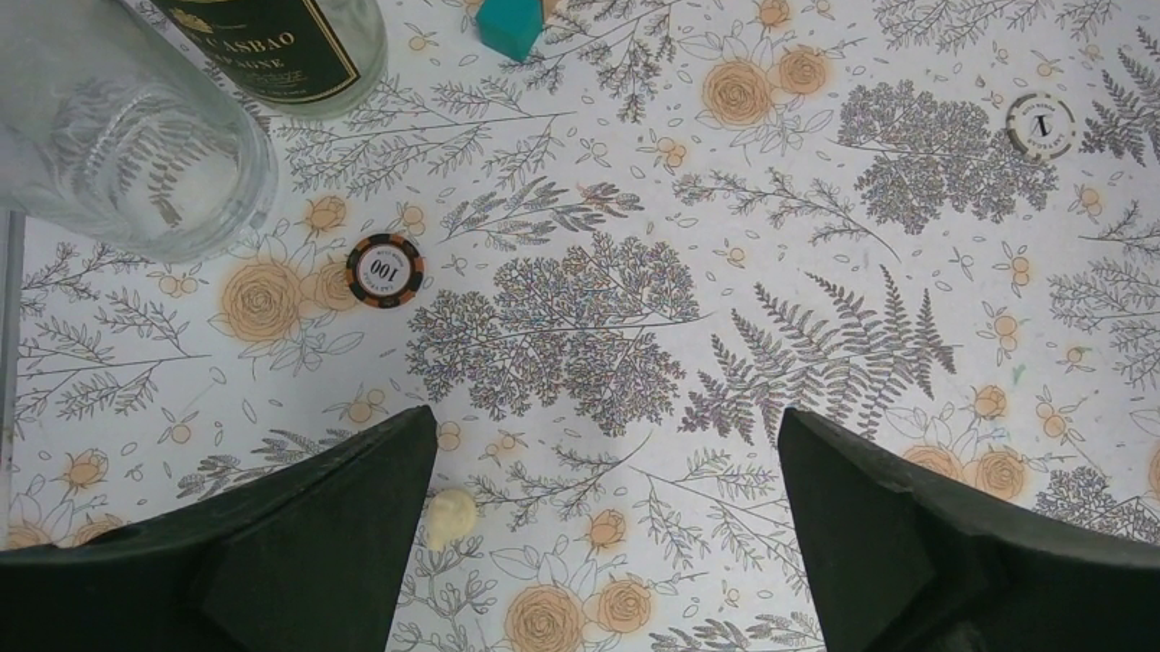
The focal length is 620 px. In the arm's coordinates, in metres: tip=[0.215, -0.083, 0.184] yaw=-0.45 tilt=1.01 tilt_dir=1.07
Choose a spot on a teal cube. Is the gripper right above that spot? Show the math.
Teal cube: at (507, 28)
Where the gripper would land: (585, 425)
Error right in the picture: about -0.043 m
Error up in the picture: about 0.202 m
Picture right, in the arm's axes = (cos(yaw), sin(yaw)) = (cos(-0.45), sin(-0.45)) = (0.900, -0.435)
Picture up, in the arm's axes = (-sin(yaw), cos(yaw)) = (0.435, 0.900)
Move = error right * picture right + error up * picture up = -0.043 * (0.900, -0.435) + 0.202 * (0.435, 0.900) = (0.049, 0.201) m
New position = tip + move = (0.215, -0.083) + (0.049, 0.201) = (0.264, 0.118) m
Distance to move = sqrt(0.049^2 + 0.201^2) = 0.207 m
Lined up (within 0.02 m)? 0.207 >= 0.02, so no
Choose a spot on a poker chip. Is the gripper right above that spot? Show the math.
Poker chip: at (384, 270)
Where the gripper would land: (585, 425)
Error right in the picture: about -0.105 m
Error up in the picture: about 0.079 m
Picture right, in the arm's axes = (cos(yaw), sin(yaw)) = (cos(-0.45), sin(-0.45)) = (0.900, -0.435)
Picture up, in the arm's axes = (-sin(yaw), cos(yaw)) = (0.435, 0.900)
Move = error right * picture right + error up * picture up = -0.105 * (0.900, -0.435) + 0.079 * (0.435, 0.900) = (-0.060, 0.117) m
New position = tip + move = (0.215, -0.083) + (-0.060, 0.117) = (0.155, 0.034) m
Distance to move = sqrt((-0.060)^2 + 0.117^2) = 0.131 m
Lined up (within 0.02 m)? 0.131 >= 0.02, so no
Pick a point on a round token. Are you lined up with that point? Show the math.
Round token: at (1038, 116)
Where the gripper would land: (585, 425)
Error right in the picture: about 0.260 m
Error up in the picture: about 0.178 m
Picture right, in the arm's axes = (cos(yaw), sin(yaw)) = (cos(-0.45), sin(-0.45)) = (0.900, -0.435)
Picture up, in the arm's axes = (-sin(yaw), cos(yaw)) = (0.435, 0.900)
Move = error right * picture right + error up * picture up = 0.260 * (0.900, -0.435) + 0.178 * (0.435, 0.900) = (0.311, 0.047) m
New position = tip + move = (0.215, -0.083) + (0.311, 0.047) = (0.526, -0.036) m
Distance to move = sqrt(0.311^2 + 0.047^2) = 0.315 m
Lined up (within 0.02 m)? 0.315 >= 0.02, so no
